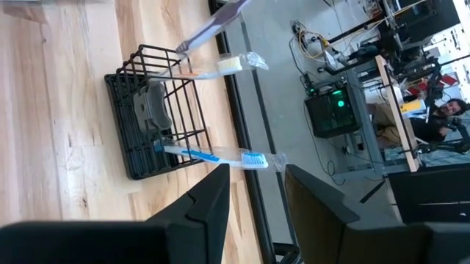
**pointing line of jaws within 5 centimetres of the blue-handled wrapped brush located at (217, 155)**
no

**how far ahead along the gripper direction is the blue-handled wrapped brush located at (217, 155)
Round it.**
around 17 centimetres

